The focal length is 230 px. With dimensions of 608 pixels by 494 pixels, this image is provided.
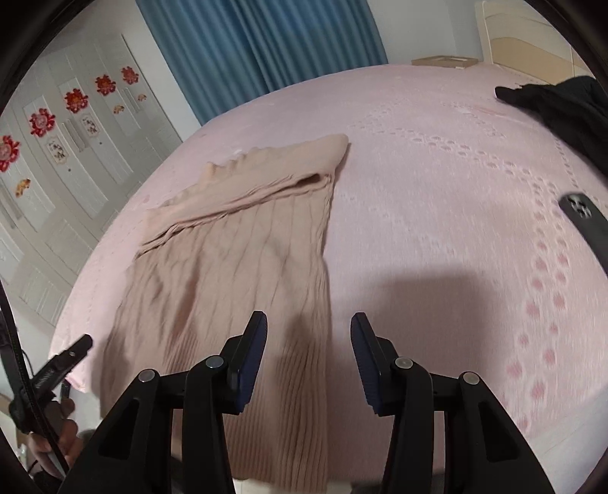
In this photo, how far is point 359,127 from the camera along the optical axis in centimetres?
40.2

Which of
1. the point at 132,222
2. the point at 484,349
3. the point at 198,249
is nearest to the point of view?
the point at 484,349

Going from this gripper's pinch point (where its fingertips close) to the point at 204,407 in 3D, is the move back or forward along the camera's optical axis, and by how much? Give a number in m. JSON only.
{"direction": "back", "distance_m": 0.075}

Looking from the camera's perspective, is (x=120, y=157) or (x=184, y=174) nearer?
(x=184, y=174)

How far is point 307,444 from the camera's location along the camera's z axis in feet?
0.37

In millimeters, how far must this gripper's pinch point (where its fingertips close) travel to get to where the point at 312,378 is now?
47

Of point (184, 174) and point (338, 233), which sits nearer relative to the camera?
point (338, 233)

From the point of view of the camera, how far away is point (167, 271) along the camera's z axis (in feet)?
0.92

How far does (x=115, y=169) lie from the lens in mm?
1315

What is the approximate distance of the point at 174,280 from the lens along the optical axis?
258 mm

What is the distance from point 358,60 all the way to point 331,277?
7.158ft

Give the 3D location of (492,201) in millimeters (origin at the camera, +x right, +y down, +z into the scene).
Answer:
(197, -61, 189)

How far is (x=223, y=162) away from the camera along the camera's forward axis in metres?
0.53

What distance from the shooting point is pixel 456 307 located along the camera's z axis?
143 millimetres

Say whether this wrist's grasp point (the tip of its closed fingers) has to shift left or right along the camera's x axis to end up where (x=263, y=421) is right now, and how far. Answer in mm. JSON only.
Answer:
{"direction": "left", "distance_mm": 32}

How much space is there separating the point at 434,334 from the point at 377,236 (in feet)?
0.34

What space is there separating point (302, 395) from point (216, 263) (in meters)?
0.17

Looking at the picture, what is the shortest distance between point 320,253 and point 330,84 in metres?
0.99

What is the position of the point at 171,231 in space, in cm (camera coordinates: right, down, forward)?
(-23.5, -4.7, 35.2)

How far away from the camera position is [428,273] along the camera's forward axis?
0.17 meters

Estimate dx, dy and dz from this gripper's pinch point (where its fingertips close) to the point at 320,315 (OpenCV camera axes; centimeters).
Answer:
(0.8, 0.7, 4.8)

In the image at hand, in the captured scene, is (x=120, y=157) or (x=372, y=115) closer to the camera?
(x=372, y=115)

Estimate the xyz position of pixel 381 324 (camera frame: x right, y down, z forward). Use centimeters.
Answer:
(5.3, 4.7, 15.9)

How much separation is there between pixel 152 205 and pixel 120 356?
479mm

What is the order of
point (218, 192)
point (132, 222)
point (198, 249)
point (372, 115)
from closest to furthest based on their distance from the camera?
point (198, 249)
point (218, 192)
point (372, 115)
point (132, 222)

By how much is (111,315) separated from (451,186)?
0.54m

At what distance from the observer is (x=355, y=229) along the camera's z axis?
22.7 cm
